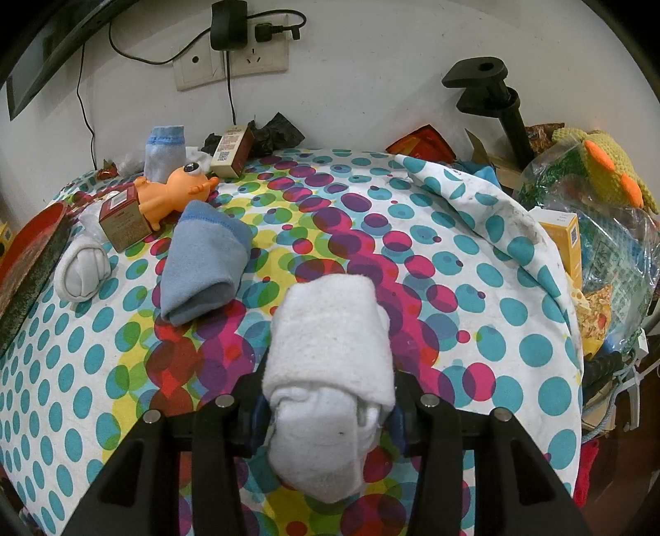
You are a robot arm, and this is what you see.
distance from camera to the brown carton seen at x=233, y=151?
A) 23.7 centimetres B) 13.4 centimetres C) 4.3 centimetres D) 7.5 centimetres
A
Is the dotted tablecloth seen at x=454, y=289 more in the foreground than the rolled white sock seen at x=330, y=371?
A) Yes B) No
B
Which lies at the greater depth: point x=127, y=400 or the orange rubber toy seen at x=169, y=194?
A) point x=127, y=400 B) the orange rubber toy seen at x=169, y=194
B
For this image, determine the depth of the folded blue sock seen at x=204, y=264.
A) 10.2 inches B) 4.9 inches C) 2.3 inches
B
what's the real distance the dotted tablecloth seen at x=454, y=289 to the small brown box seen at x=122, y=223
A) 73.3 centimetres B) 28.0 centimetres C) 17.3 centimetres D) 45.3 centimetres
B
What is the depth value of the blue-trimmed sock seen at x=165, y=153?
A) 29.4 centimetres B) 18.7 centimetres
B
